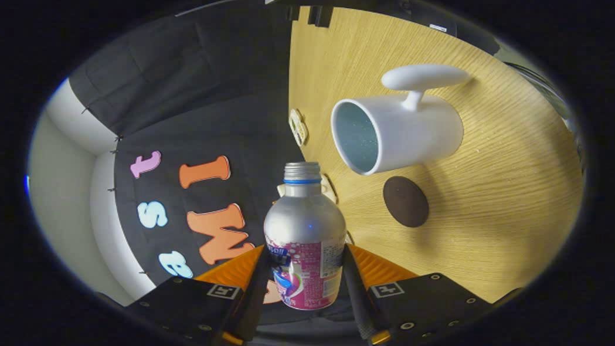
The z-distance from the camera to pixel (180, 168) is 0.696 metres.
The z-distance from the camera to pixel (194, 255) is 0.673 metres.
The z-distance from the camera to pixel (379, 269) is 0.096 metres.
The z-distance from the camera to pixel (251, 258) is 0.114 metres.
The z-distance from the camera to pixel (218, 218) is 0.704 metres.
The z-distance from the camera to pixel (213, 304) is 0.056 metres.
